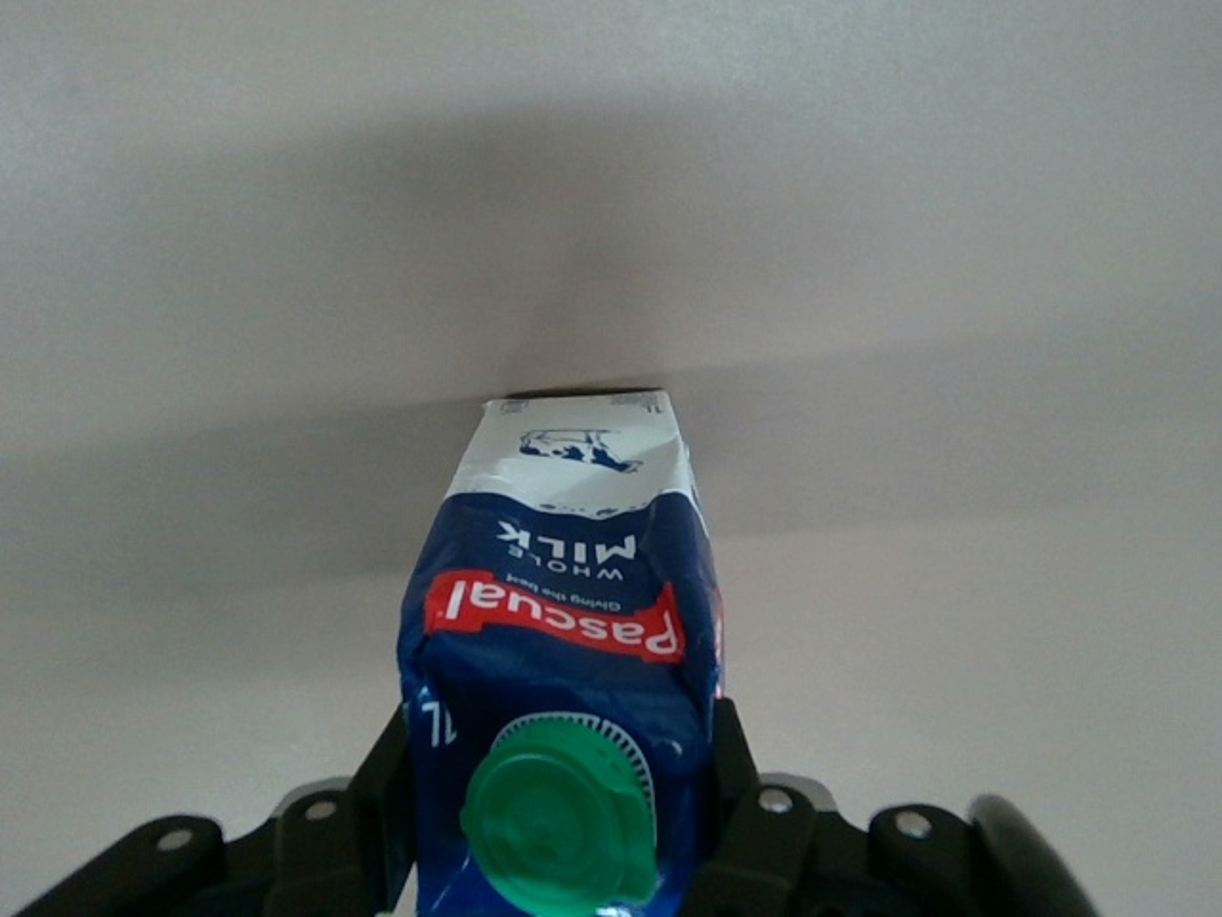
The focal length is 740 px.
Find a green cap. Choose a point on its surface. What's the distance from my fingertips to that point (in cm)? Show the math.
Where the fingertips would meet: at (567, 730), depth: about 16.4 cm
Green cap: at (558, 810), depth: about 12.1 cm
Forward = object depth - fingertip depth = 12.1 - 16.4 = -4.3 cm
Right of the fingertips: about 0.1 cm
Down from the fingertips: about -0.2 cm
Total distance = sqrt(forward^2 + right^2 + down^2) = sqrt((-4.3)^2 + 0.1^2 + (-0.2)^2) = 4.3 cm
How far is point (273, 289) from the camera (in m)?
0.29
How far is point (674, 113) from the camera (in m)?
0.26
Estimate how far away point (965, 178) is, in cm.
26.3
